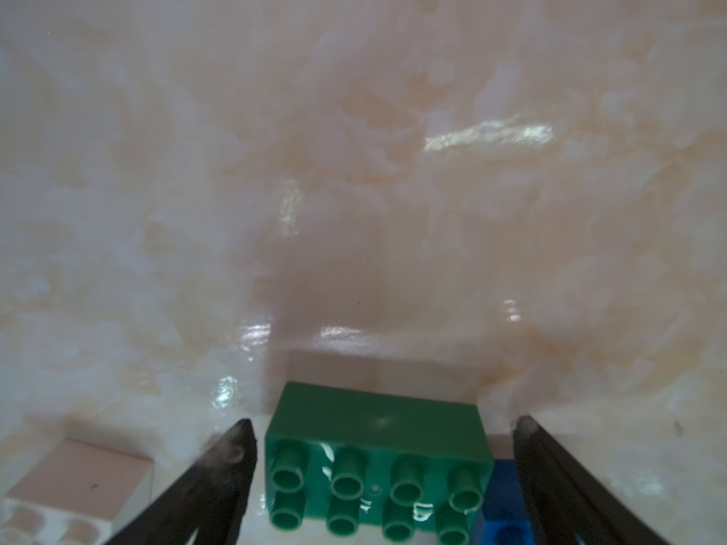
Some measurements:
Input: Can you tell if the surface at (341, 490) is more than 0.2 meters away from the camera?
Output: No.
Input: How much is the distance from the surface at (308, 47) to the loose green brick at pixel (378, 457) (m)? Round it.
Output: 0.10
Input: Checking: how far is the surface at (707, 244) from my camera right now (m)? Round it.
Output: 0.08
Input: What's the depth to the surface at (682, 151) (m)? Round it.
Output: 0.07
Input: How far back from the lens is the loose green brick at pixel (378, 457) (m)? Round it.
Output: 0.08
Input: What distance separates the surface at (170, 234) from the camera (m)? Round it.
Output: 0.09
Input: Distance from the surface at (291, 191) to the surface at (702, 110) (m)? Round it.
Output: 0.10
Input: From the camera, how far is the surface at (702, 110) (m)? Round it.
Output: 0.07
